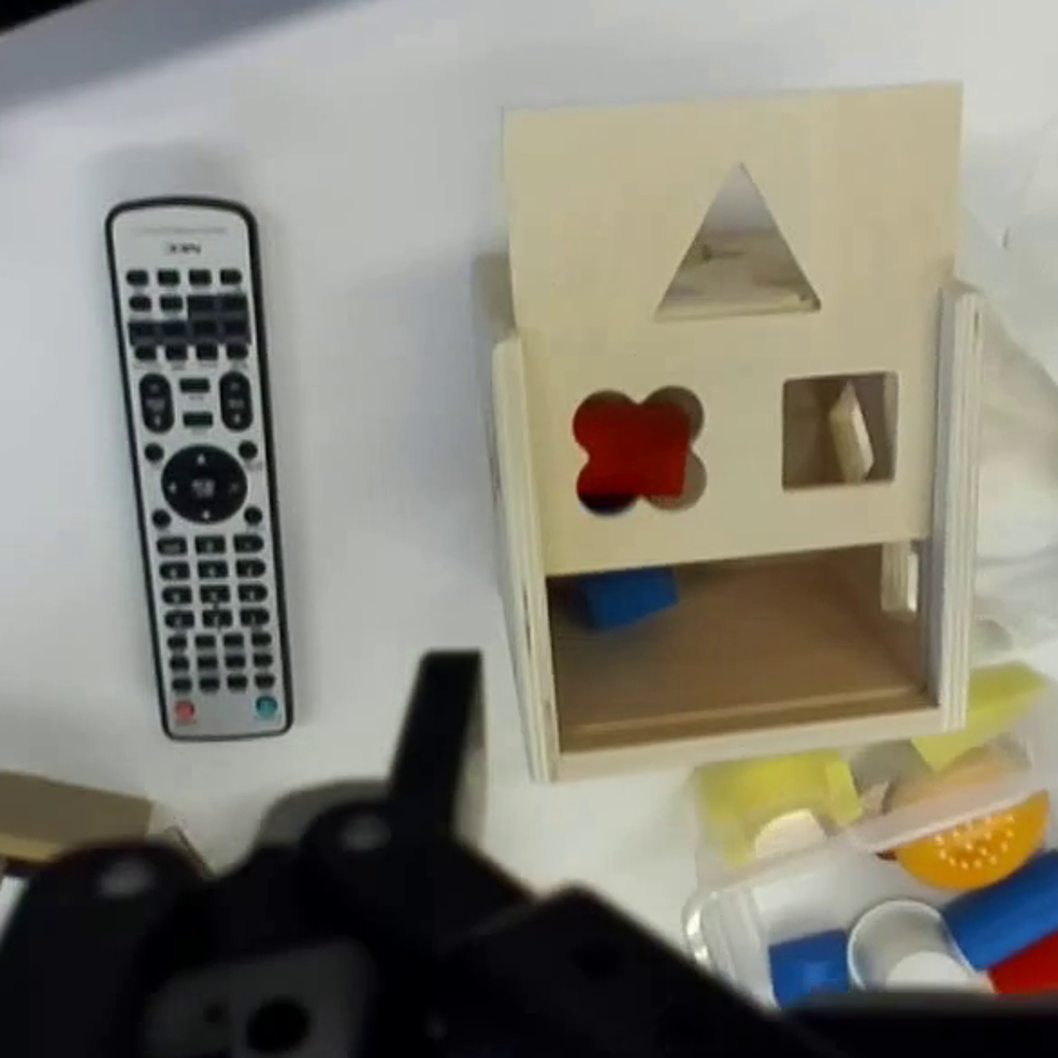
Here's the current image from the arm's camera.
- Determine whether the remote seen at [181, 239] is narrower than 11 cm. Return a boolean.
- true
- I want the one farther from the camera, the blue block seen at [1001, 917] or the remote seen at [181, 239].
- the blue block
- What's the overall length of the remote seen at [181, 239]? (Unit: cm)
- 20.5 cm
